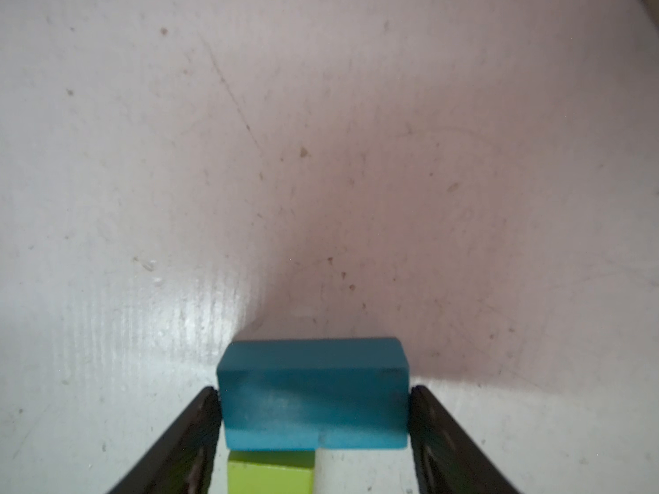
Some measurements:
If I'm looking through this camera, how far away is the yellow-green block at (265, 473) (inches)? 3.9in
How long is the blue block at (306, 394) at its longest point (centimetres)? 5.8cm
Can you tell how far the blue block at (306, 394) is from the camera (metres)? 0.091m
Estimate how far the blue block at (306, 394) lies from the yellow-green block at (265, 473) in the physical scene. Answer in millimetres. 34mm
